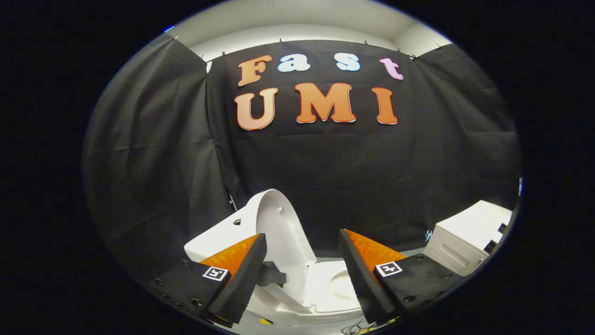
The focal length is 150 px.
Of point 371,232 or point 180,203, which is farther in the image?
point 371,232

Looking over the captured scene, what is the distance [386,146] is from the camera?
0.905 meters

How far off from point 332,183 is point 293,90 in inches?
30.45

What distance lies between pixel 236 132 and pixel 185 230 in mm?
950

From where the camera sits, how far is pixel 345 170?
3.206 ft

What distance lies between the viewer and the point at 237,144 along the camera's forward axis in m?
1.034

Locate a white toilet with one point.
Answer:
[222,237]

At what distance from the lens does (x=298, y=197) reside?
106.7 cm

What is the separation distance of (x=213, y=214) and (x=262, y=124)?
2.844 ft

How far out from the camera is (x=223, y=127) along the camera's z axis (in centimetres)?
99.9

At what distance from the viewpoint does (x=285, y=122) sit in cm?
94.7

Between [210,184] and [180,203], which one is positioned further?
[210,184]

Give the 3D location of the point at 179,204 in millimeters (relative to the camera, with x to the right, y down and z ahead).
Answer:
(-876, 251, 803)

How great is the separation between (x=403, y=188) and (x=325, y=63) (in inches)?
47.23

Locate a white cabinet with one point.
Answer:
(469, 237)

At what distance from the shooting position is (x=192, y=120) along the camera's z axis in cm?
84.7

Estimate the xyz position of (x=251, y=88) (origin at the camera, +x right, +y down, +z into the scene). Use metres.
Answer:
(-0.379, -0.719, 0.913)

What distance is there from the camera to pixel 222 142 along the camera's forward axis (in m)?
1.022
